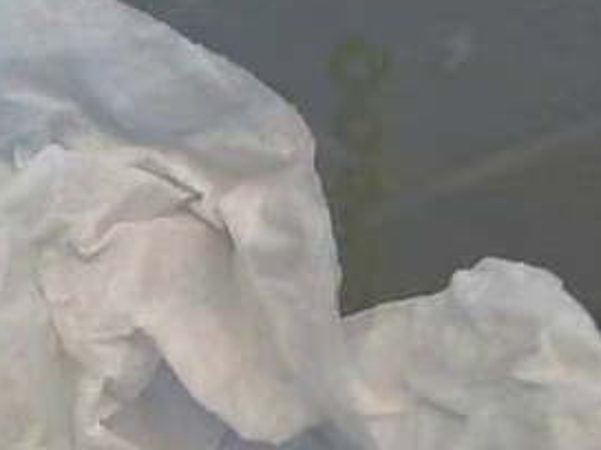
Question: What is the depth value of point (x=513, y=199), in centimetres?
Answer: 33 cm

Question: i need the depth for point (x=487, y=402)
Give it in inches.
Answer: 3 in

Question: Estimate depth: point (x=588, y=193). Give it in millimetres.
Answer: 318 mm

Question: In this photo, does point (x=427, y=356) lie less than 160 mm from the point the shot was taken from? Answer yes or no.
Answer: Yes

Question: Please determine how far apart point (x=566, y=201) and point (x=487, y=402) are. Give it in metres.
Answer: 0.26 m

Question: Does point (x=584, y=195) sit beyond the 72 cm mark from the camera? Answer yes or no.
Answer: No

